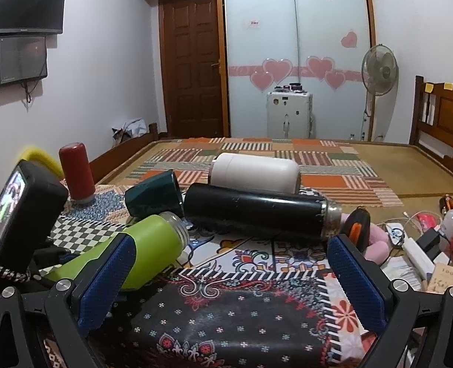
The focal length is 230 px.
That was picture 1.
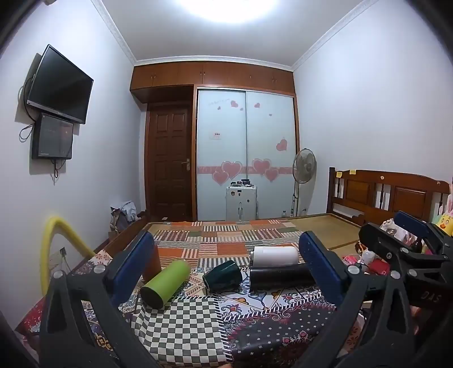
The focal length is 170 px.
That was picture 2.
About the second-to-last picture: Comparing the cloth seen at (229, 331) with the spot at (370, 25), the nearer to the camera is the cloth seen at (229, 331).
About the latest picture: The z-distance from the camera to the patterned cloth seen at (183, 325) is 0.26 m.
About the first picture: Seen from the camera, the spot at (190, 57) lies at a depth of 2.56 m.
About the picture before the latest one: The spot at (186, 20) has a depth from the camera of 2.34 m.
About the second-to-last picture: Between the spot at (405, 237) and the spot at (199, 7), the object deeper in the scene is the spot at (199, 7).
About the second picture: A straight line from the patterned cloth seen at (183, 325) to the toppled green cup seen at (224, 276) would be 0.16 m long.
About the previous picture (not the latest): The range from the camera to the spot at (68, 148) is 0.37 m.
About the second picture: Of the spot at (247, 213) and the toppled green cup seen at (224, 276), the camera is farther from the spot at (247, 213).
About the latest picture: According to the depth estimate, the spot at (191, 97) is 2.62 m from the camera.
